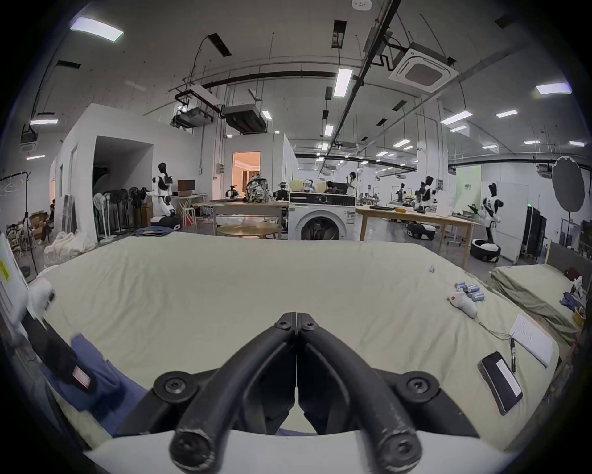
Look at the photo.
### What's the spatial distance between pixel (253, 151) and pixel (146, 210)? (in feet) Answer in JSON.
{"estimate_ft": 14.1}

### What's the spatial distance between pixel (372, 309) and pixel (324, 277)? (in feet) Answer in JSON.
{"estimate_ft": 0.7}

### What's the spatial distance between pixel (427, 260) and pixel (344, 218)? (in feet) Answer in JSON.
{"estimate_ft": 2.8}

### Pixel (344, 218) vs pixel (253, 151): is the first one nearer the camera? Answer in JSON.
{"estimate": true}

